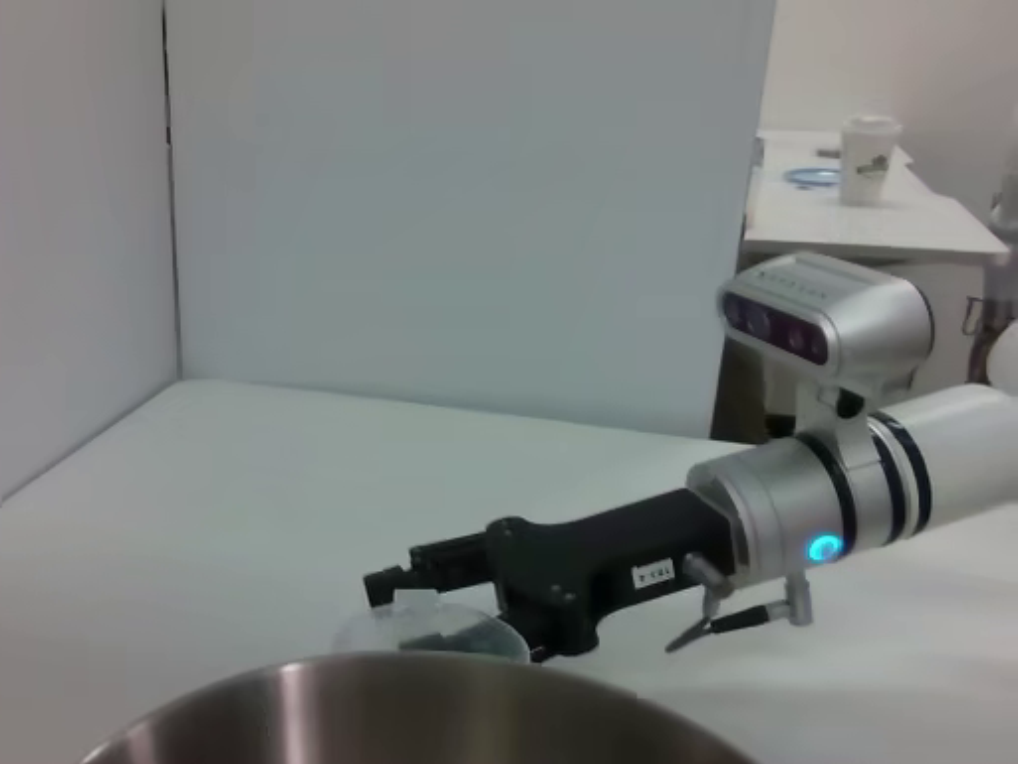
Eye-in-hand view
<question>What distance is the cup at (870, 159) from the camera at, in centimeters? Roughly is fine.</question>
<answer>178 cm.</answer>
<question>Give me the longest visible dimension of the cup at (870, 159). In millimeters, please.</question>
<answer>126 mm.</answer>
